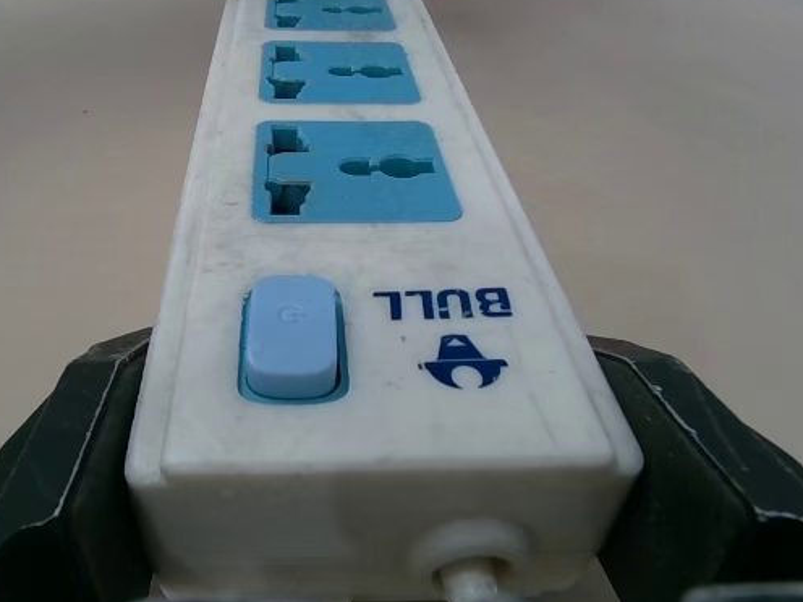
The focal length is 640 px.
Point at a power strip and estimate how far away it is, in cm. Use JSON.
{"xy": [378, 406], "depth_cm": 6.7}
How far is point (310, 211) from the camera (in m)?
0.094
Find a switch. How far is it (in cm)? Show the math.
Pixel: (288, 351)
Opposite edges: (243, 337), (337, 337)
Size in the image = 337 - 243 = 94 px
Real size ~ 1.0 cm
Depth = focal length * real size / size in the image = 640 * 1.0 / 94 = 6.8 cm
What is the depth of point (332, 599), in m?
0.078
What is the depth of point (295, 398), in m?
0.068
